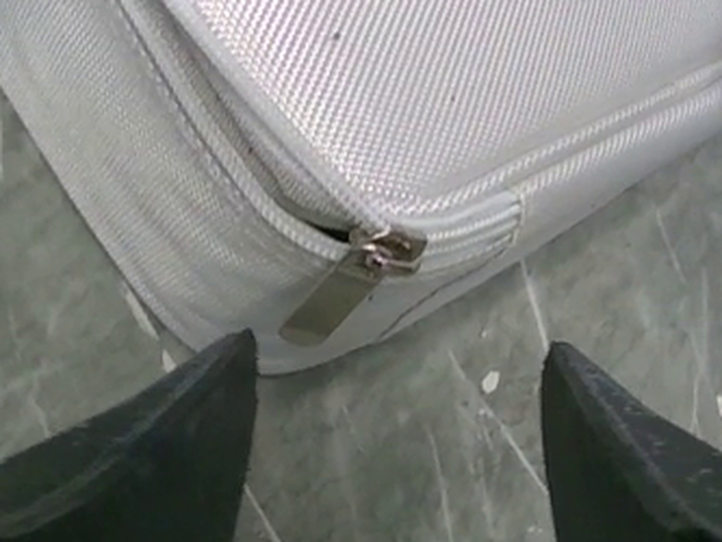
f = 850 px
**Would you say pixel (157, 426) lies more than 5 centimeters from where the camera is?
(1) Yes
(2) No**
1

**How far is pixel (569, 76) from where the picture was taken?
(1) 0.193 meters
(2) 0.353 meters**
1

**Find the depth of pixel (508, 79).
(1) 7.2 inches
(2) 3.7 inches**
1

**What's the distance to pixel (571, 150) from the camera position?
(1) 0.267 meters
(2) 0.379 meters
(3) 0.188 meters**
3

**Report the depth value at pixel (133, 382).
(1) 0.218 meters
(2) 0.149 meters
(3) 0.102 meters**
1

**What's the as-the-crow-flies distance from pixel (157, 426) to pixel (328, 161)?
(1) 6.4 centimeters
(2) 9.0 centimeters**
1

